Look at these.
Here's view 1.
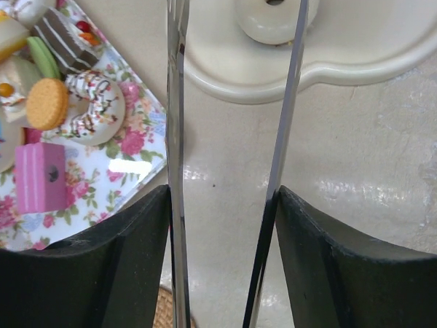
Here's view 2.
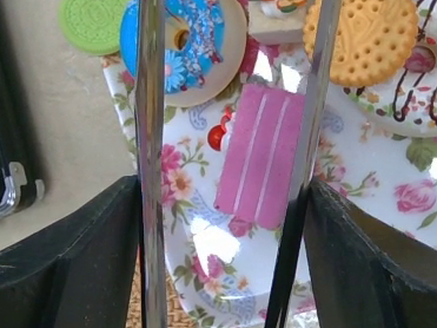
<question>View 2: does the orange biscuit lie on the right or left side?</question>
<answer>Right</answer>
